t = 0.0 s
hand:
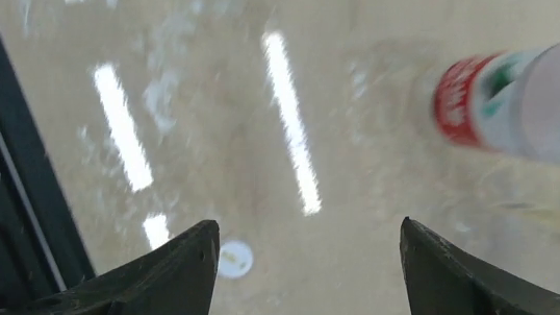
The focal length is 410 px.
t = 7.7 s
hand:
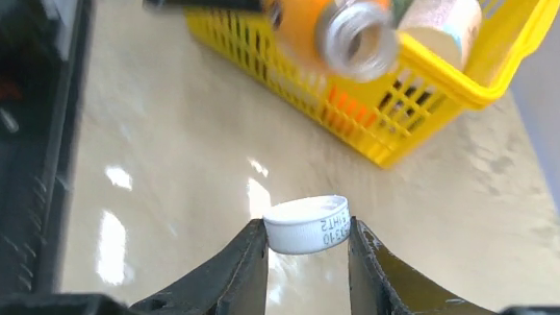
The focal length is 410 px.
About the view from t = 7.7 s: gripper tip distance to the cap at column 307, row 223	2.3 cm
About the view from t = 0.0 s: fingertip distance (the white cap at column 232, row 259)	17.1 cm
